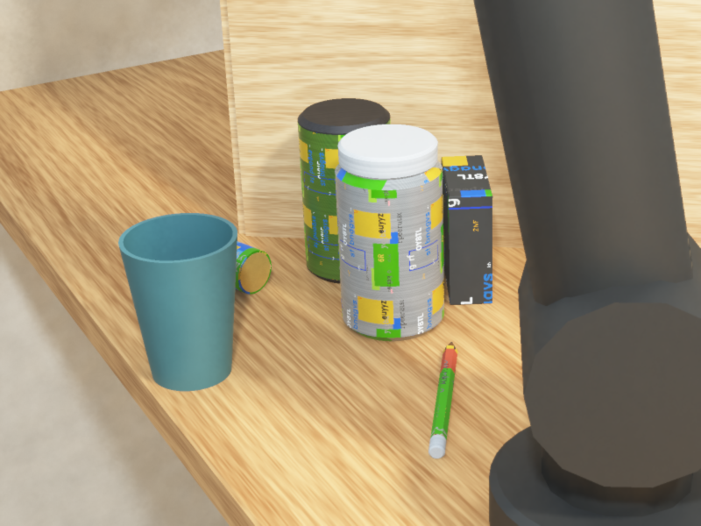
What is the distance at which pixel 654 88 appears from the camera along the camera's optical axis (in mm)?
626

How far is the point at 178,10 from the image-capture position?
4.985 ft

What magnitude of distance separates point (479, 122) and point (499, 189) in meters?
0.055

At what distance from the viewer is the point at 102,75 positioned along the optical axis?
149.4 cm

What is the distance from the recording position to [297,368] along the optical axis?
36.28 inches

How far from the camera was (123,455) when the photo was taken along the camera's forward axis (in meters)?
1.699

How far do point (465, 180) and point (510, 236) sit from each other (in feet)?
0.342

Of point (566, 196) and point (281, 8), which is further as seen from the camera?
point (281, 8)

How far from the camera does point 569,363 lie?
0.651m

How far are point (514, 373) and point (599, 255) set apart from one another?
272 mm

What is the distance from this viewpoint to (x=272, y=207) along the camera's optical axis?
1.097 meters

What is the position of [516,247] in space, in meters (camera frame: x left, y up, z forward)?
(-0.126, 0.012, 1.072)

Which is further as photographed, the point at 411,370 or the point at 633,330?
the point at 411,370

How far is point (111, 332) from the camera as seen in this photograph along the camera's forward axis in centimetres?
97.7

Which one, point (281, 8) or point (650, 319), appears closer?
point (650, 319)

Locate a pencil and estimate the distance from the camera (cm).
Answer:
[443,402], 85.9 cm

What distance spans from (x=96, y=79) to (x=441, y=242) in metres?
0.662

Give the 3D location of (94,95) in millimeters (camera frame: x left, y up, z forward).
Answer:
(261, 171, 1438)

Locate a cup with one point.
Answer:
[184, 295]
